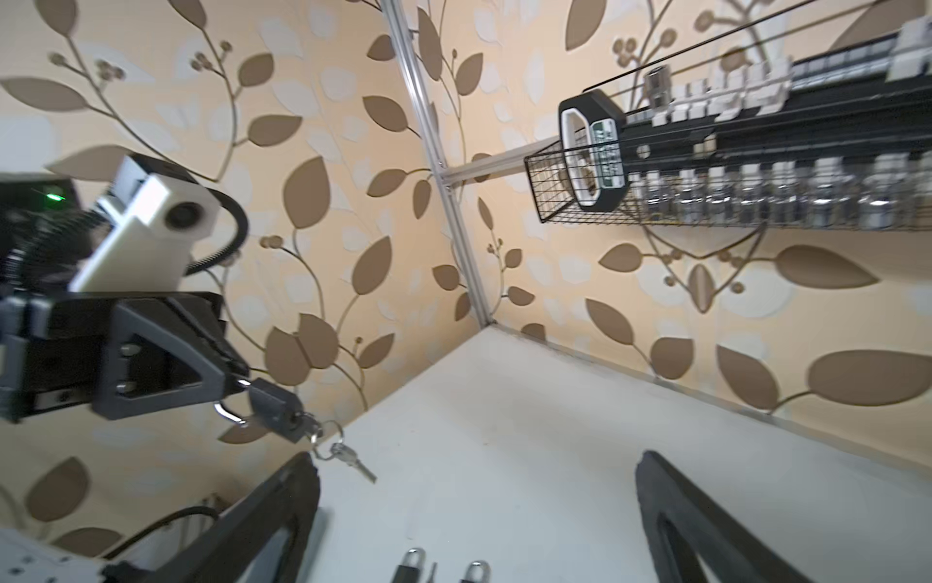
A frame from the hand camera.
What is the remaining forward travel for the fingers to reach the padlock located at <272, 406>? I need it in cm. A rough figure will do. roughly 7 centimetres
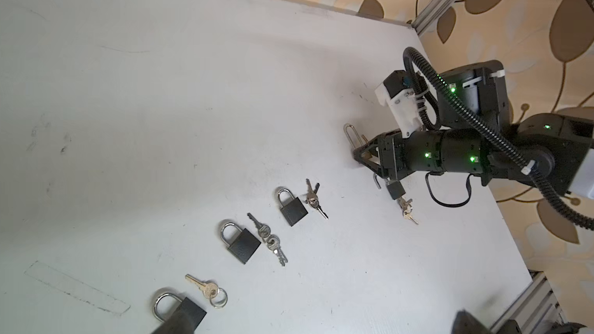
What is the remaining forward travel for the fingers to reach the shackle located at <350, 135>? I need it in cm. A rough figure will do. roughly 41 centimetres
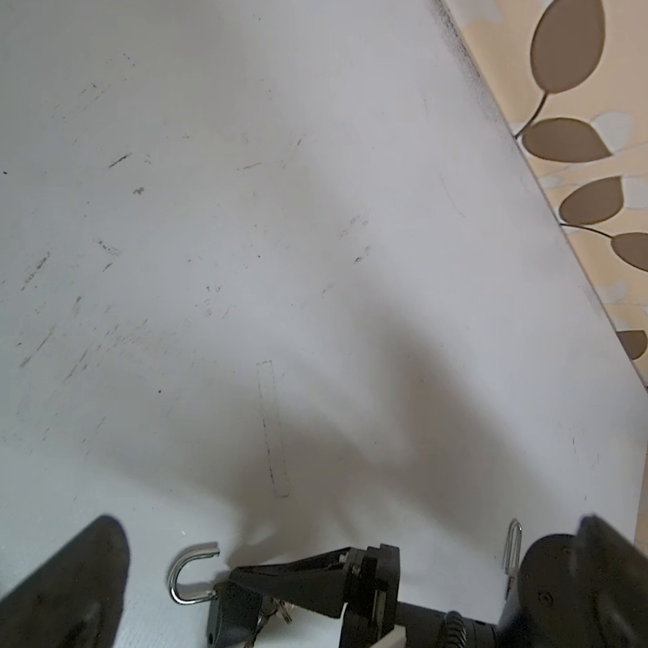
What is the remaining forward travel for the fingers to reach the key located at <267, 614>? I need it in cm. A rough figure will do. roughly 11 centimetres
